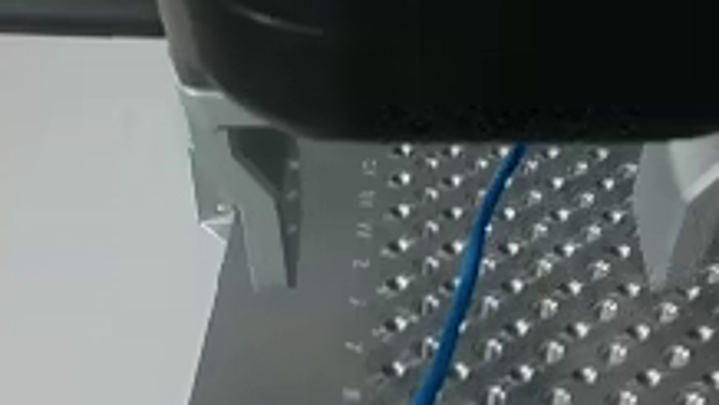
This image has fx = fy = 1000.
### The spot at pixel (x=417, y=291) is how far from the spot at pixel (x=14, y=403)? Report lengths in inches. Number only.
5.3

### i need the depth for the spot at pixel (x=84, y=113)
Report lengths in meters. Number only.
0.480

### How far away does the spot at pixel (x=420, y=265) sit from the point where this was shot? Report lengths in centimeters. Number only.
35.4

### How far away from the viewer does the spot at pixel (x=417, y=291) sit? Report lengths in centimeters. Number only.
34.2

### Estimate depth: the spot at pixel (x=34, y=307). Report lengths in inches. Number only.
14.5

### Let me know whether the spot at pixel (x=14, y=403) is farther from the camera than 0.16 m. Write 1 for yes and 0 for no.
1

